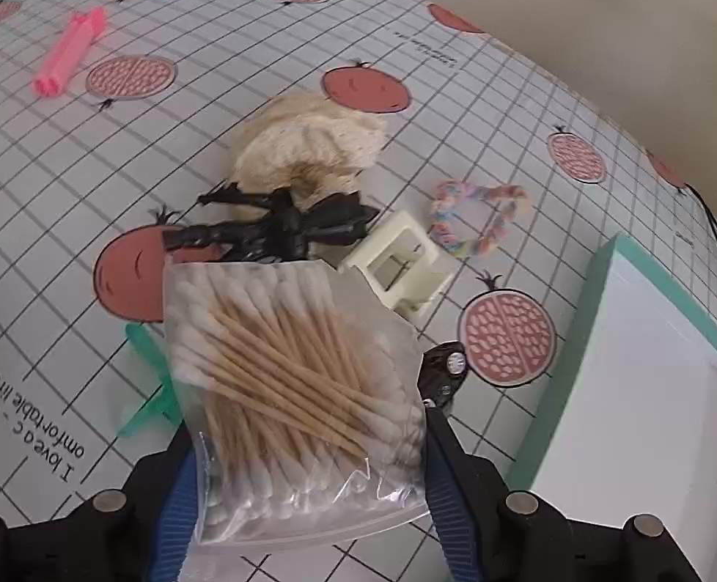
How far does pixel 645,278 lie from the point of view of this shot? Roughly 29.2 centimeters from the viewpoint.
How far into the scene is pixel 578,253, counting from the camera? About 30.5 centimeters from the camera.
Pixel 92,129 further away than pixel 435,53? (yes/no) No.
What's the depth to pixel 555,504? It's roughly 21.3 centimeters from the lens.
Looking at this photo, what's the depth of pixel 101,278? Approximately 21.0 centimeters.
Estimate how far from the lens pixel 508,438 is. Maybe 22.7 centimeters.
